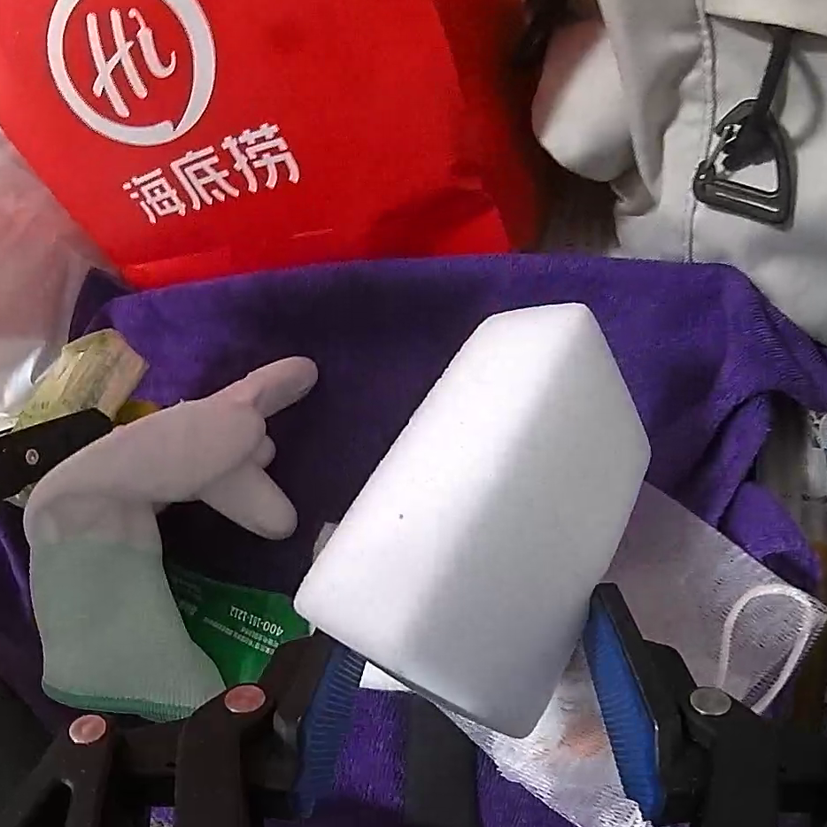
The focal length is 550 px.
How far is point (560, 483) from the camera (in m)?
0.11
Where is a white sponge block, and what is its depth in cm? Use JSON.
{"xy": [459, 572], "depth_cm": 8.9}
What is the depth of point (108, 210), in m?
0.20
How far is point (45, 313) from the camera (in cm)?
24.5
